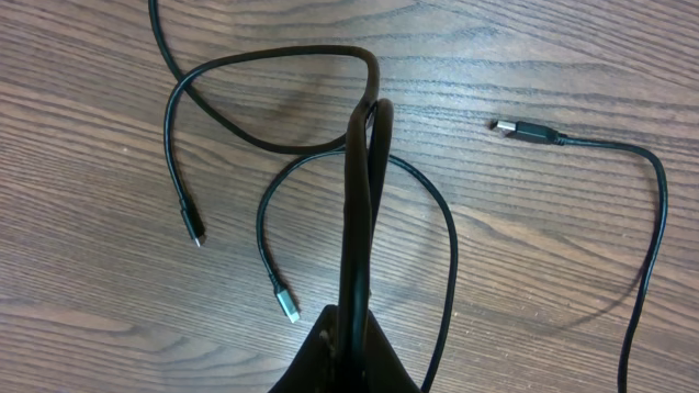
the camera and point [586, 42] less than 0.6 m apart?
yes
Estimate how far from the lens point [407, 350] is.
29.0 cm
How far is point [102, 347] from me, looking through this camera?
28.7 cm
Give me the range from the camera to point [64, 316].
27.9 cm
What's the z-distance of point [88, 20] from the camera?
22.6 cm
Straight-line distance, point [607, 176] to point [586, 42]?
9.4 cm
